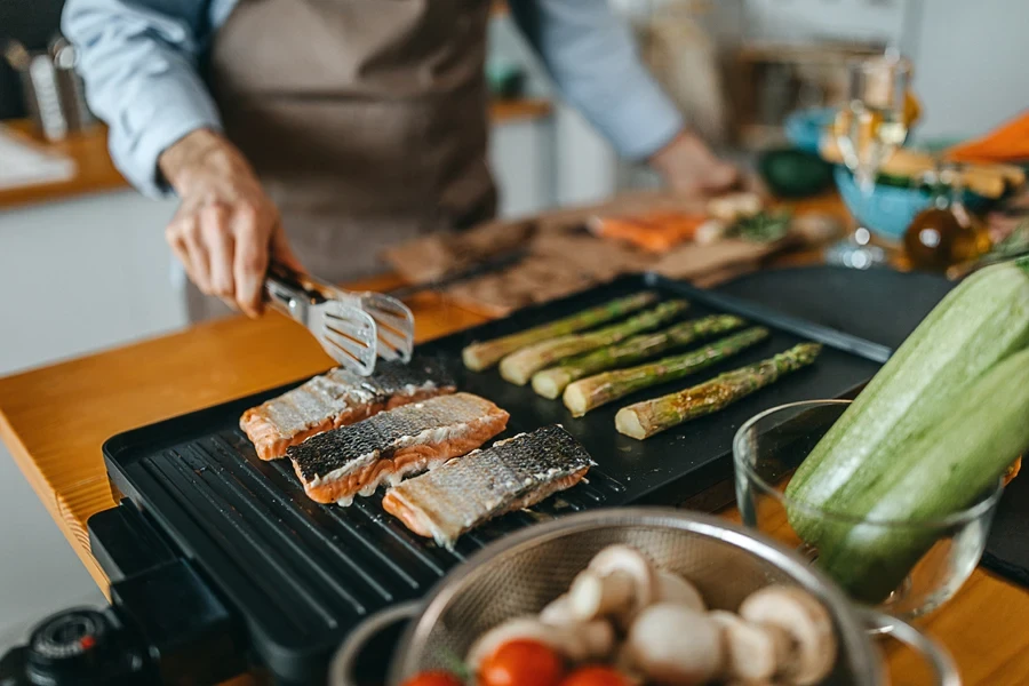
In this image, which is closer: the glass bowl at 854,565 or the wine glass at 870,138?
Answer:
glass bowl
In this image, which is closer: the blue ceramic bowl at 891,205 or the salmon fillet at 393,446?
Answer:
salmon fillet
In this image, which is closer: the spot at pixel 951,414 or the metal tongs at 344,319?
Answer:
spot at pixel 951,414
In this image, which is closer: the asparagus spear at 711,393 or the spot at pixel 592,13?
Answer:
asparagus spear at 711,393
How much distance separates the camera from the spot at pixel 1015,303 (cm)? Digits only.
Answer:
82.0
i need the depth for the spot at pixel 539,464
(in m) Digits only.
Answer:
0.916
